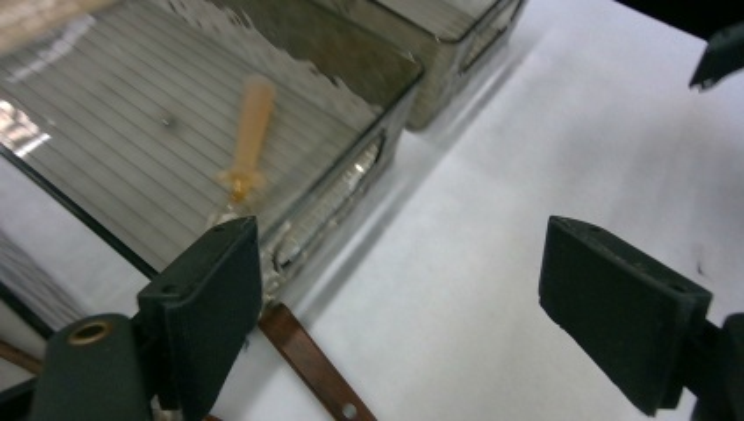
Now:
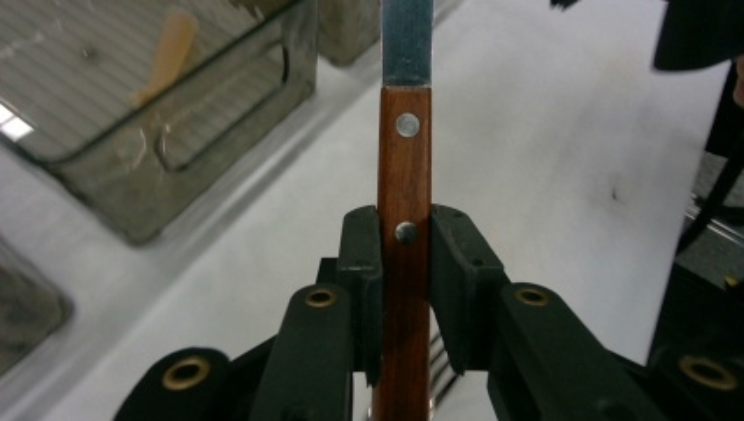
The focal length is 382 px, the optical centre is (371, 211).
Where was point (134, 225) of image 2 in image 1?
hidden
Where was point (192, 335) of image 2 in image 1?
out of view
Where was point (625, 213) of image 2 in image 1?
[714, 289]
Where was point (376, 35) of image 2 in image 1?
[448, 99]
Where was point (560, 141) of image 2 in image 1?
[639, 209]
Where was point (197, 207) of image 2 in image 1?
[289, 292]
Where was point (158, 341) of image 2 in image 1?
out of view
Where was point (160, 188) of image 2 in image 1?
[267, 287]
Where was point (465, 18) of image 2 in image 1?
[532, 73]
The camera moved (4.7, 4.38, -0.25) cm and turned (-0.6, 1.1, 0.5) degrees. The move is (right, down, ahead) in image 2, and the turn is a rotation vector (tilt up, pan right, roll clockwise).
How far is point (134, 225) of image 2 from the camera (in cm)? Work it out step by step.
Same point in image 1: hidden, so can't triangulate
Depth by eye ≈ 17.4 cm
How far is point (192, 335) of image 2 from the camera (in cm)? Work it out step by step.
Same point in image 1: out of view, so can't triangulate
Depth by eye ≈ 17.7 cm
